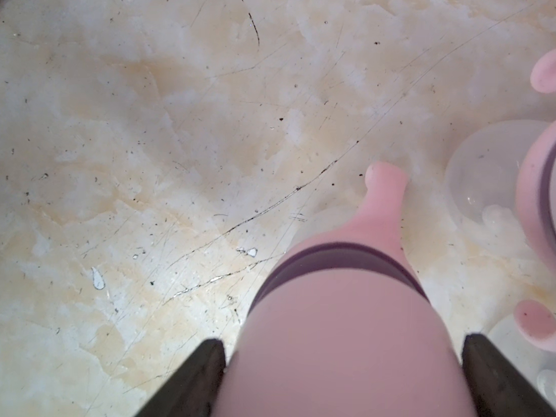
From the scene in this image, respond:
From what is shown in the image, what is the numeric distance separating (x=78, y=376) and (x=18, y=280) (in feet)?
0.269

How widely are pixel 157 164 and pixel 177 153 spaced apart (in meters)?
0.018

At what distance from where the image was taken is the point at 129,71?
0.912 feet

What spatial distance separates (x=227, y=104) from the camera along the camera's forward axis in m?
0.263

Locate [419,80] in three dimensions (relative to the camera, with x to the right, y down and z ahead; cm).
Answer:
(10.6, -8.9, 23.3)

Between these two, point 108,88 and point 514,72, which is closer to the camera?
point 514,72

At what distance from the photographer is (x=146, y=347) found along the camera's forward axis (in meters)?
0.288

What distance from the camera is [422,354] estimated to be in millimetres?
73

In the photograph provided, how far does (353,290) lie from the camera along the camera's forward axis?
0.083 metres

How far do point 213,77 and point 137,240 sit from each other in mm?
129

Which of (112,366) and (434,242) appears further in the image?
(112,366)

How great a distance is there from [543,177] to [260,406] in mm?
116

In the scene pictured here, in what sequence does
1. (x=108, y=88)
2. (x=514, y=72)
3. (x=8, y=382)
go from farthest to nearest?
(x=8, y=382) → (x=108, y=88) → (x=514, y=72)

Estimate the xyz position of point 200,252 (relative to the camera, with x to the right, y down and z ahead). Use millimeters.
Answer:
(-55, 29, 275)

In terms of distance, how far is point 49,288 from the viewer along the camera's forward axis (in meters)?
0.302

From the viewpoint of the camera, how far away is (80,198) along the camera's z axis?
292 mm

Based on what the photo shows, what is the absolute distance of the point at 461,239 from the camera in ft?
0.765

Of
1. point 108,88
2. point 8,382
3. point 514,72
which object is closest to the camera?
point 514,72

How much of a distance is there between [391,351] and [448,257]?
193mm

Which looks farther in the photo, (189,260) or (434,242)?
(189,260)

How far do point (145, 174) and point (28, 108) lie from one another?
105 mm

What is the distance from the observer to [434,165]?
234 millimetres

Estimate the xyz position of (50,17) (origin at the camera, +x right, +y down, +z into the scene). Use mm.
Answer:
(-173, -140, 288)
